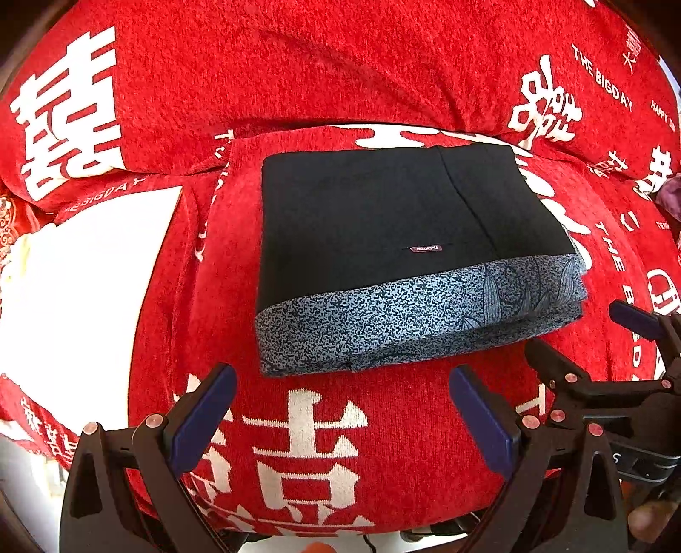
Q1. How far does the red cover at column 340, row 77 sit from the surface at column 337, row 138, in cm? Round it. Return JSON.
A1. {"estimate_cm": 10}

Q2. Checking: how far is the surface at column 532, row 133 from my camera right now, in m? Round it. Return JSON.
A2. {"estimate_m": 0.32}

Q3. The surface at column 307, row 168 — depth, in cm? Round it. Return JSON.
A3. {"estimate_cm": 22}

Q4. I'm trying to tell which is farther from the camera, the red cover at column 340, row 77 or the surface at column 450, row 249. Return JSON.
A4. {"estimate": "red cover at column 340, row 77"}

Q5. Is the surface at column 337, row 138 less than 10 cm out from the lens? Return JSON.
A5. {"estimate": false}

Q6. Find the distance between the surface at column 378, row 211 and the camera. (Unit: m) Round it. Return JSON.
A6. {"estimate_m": 0.19}

